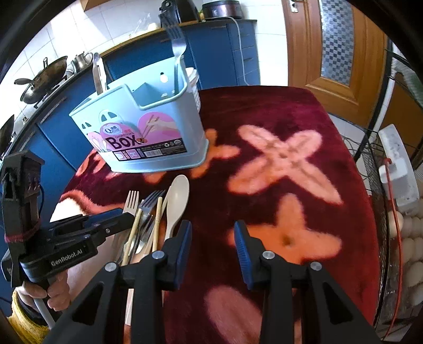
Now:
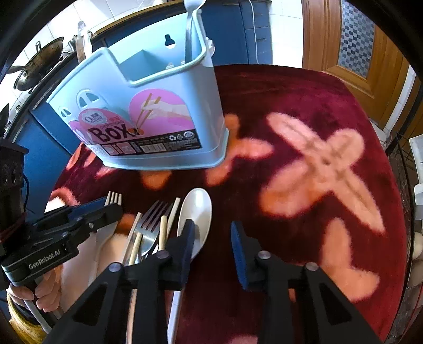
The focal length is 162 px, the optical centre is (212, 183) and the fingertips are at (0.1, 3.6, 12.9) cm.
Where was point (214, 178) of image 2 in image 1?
[196, 173]
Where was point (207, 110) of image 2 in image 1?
[189, 127]
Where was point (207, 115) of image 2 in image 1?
[190, 130]
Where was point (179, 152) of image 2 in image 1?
[171, 156]
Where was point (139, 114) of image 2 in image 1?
[145, 128]
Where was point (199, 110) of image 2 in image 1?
[184, 126]
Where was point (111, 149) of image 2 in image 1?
[121, 155]
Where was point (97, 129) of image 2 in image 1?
[113, 138]
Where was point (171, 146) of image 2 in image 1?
[166, 151]
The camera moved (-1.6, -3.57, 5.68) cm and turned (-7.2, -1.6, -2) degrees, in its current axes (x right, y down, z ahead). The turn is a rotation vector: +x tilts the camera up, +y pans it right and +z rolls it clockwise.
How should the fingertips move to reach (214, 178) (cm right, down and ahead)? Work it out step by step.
Match in image 1: (196, 173)
Lens distortion: small
Without the rotation = (196, 173) rotated by (7.2, 1.6, 2) degrees = (201, 152)
Parallax in y = 152 - 178 = -26 px
Pixels from centre = 152 - 183 = -31 px
Depth = (focal length * move down - pixels from centre * move ahead) / parallax = (162 * (-3.57) - (-31) * 5.68) / (-26) = (-578.34 - (-176.08)) / (-26) = -402.26 / (-26) = 15.5 cm
Right of the camera = (x - centre x) * depth / focal length = (214 - 212) * 15.5 / 162 = 0.2 cm
Down from the camera = (y - centre y) * depth / focal length = (178 - 183) * 15.5 / 162 = -0.5 cm
Offset = (right, down, depth) - fingertips = (0.2, -0.5, 15.5) - (0.1, 3.6, 12.9) = (0.1, -4.1, 2.6) cm
Between the fingers? no
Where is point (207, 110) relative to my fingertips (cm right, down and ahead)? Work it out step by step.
Match in image 1: (189, 127)
Lens distortion: too large to triangulate
Depth by eye ~ 11.6 cm
Right of the camera ~ -0.3 cm
Down from the camera ~ -5.6 cm
Offset = (right, down, depth) - fingertips = (-0.3, -5.6, 11.6) - (0.1, 3.6, 12.9) = (-0.4, -9.2, -1.3) cm
Between the fingers? no
